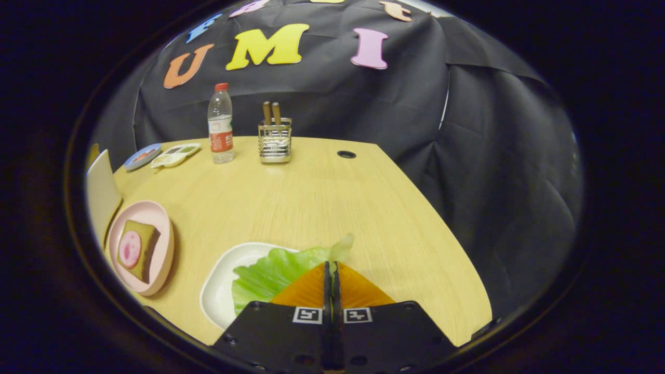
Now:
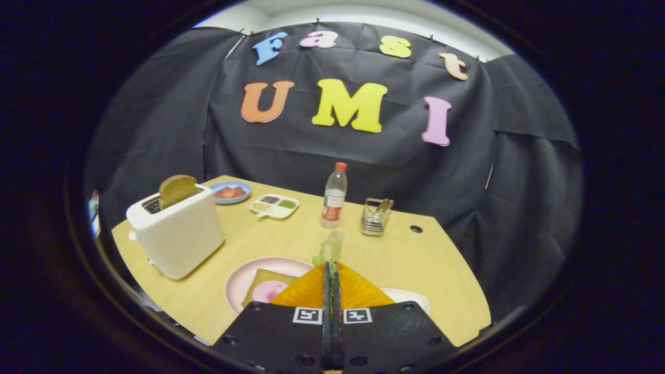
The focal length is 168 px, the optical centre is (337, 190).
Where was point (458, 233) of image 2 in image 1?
[416, 169]
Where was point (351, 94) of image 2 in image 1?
[268, 37]
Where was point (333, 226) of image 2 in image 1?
[226, 160]
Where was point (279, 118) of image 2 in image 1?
[195, 75]
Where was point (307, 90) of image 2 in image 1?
[225, 45]
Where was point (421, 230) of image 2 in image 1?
[353, 156]
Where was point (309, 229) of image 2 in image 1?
[200, 168]
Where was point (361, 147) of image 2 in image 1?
[279, 79]
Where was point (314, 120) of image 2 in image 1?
[228, 67]
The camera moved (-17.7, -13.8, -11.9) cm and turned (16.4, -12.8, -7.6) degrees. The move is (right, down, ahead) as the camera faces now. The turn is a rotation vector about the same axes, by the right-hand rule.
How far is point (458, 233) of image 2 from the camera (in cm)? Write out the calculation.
In image 1: (416, 169)
Lens distortion: too large to triangulate
Depth ≈ 80.6 cm
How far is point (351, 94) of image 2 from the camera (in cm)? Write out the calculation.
In image 1: (268, 37)
Lens distortion: too large to triangulate
Depth ≈ 72.0 cm
